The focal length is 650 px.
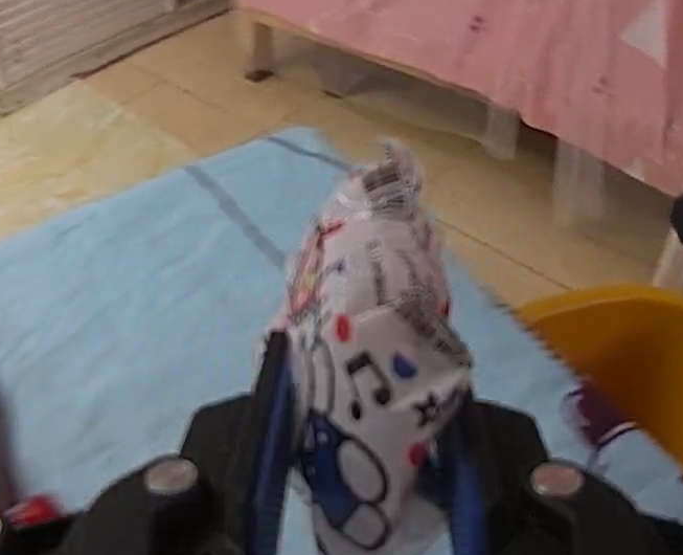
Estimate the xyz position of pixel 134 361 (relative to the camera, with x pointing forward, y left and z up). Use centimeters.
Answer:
(29.1, 9.7, -4.1)

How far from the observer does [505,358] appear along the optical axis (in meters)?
0.283

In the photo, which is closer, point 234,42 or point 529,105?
point 529,105

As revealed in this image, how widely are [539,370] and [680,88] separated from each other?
108.2 centimetres

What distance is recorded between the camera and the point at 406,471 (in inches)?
3.82

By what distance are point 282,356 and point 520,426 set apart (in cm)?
4.1

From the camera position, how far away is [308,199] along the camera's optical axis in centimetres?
36.7

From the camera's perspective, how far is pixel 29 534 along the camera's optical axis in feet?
0.240

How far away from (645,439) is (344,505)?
198 millimetres

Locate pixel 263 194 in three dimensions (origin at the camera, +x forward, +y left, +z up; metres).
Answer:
(0.372, 0.046, 0.048)

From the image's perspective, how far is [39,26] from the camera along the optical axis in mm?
1887

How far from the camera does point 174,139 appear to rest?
1782 millimetres

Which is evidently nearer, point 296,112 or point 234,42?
point 296,112

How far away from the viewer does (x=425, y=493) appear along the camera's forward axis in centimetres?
10.1

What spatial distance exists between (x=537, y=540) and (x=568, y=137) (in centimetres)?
135.0

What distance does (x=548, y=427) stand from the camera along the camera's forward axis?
255mm

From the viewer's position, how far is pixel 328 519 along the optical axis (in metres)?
0.105

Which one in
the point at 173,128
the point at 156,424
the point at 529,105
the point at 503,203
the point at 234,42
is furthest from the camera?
the point at 234,42

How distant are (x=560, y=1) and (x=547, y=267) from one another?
574 millimetres

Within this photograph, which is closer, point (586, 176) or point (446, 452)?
point (446, 452)

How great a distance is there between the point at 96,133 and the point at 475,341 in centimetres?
179.2

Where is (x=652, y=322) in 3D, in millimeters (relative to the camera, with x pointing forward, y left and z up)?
(455, -238, -39)

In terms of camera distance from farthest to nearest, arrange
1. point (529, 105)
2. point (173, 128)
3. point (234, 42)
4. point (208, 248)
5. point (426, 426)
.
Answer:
1. point (234, 42)
2. point (173, 128)
3. point (529, 105)
4. point (208, 248)
5. point (426, 426)
